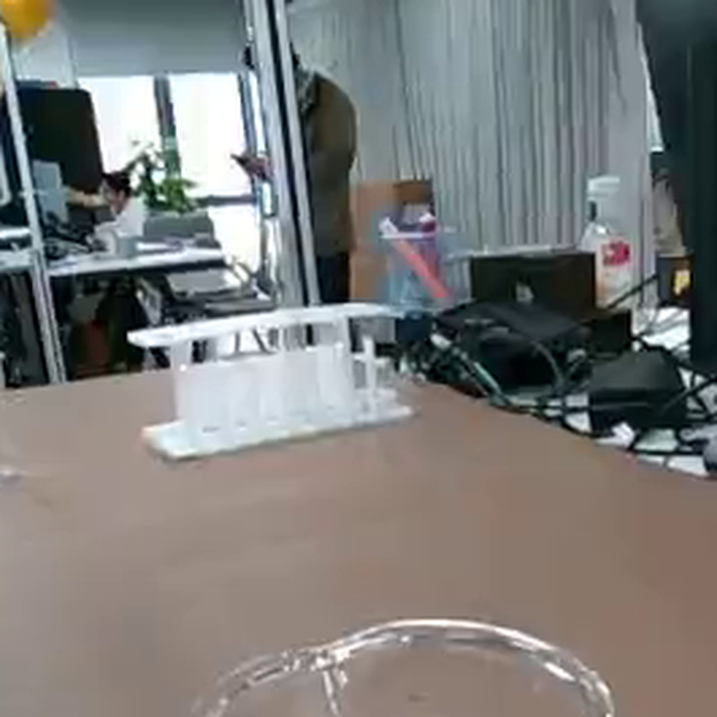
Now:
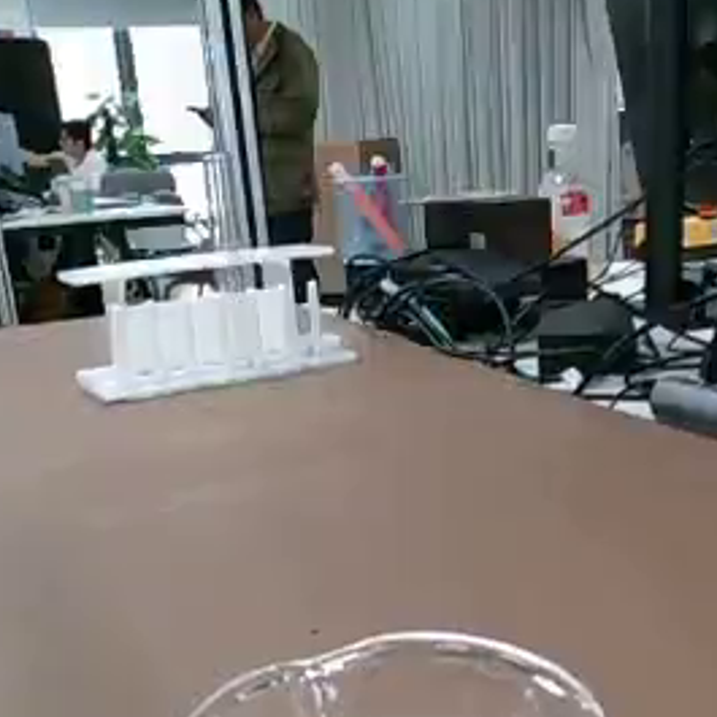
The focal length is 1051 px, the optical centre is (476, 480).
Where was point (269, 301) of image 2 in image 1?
[326, 359]
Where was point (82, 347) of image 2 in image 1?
[143, 402]
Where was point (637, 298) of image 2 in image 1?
[681, 350]
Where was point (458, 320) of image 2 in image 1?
[508, 373]
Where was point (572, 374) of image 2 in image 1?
[623, 429]
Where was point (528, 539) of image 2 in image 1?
[595, 600]
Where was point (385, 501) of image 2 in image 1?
[453, 561]
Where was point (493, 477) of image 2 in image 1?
[556, 536]
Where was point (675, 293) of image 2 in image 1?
out of view
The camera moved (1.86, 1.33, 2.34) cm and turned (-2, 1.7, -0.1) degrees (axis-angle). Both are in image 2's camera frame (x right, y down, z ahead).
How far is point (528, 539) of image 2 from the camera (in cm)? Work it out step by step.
In image 1: (595, 600)
Lens distortion: small
Without the rotation = (595, 600) rotated by (2, -1.7, 0.1) degrees = (563, 563)
Disparity in x = 563 - 528 = 35 px
Pixels from centre = 563 - 476 = 87 px
Depth = (focal length · move right - pixels from centre · move ahead) / disparity = (1051 · 1.86 - 87 · 2.34) / 35 = (1954.86 - 203.58) / 35 = 1751.28 / 35 = 50.0 cm
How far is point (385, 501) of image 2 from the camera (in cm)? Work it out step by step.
In image 1: (453, 561)
Lens distortion: small
Without the rotation = (453, 561) rotated by (2, -1.7, 0.1) degrees = (422, 524)
Disparity in x = 422 - 385 = 37 px
Pixels from centre = 422 - 476 = -54 px
Depth = (focal length · move right - pixels from centre · move ahead) / disparity = (1051 · 1.86 - (-54) · 2.34) / 37 = (1954.86 - (-126.36)) / 37 = 2081.22 / 37 = 56.2 cm
